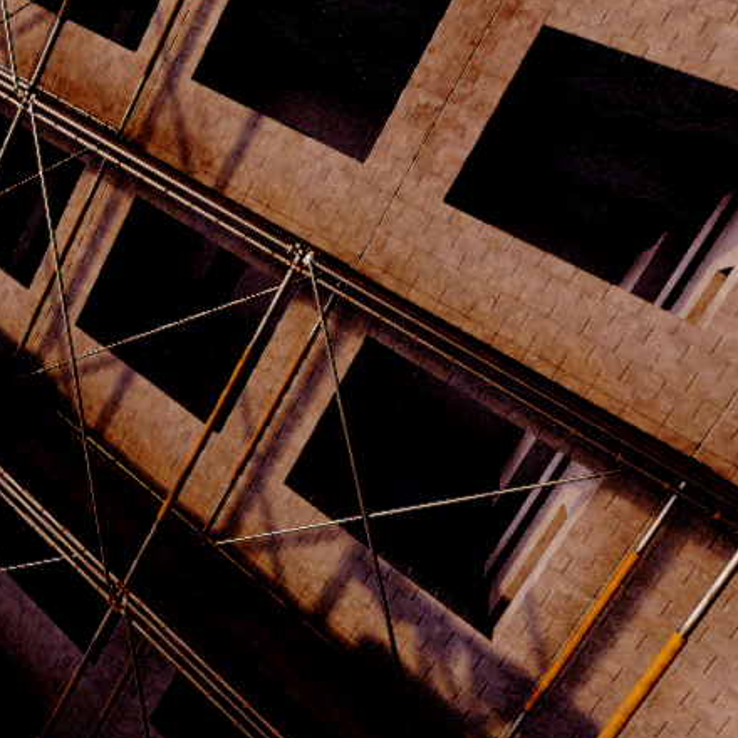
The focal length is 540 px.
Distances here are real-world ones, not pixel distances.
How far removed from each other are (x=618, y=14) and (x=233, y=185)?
189 inches

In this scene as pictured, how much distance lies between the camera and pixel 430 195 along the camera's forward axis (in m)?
6.23

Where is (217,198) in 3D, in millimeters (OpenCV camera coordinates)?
(-1606, -1798, 5342)

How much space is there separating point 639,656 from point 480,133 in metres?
5.73

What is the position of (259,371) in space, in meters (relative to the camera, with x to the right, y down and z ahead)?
(-1.46, 0.01, 6.96)

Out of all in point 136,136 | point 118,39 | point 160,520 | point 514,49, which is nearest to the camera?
point 160,520

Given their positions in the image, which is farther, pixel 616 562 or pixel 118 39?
pixel 118 39

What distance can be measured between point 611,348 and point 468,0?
4.25 m

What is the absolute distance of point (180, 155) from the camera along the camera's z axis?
7015mm

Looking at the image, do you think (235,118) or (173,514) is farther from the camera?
(173,514)

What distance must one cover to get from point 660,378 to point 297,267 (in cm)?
385

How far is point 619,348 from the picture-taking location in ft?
19.4

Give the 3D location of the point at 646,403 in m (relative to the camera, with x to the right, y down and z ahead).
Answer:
(2.79, 0.30, 5.90)

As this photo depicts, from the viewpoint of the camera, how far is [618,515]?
6066 millimetres

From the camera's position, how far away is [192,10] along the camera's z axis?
680 cm

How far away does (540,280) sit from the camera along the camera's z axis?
19.8 feet

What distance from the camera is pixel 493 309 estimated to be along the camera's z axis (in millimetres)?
6175

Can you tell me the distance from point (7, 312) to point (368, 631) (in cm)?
708

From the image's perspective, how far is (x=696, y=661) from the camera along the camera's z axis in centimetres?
602

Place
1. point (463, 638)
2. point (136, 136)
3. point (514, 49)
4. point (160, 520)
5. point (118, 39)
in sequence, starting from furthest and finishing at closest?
point (118, 39) > point (136, 136) > point (463, 638) > point (514, 49) > point (160, 520)

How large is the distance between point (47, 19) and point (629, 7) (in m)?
8.22

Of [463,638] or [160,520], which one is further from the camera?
[463,638]

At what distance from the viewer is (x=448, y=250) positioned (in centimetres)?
624
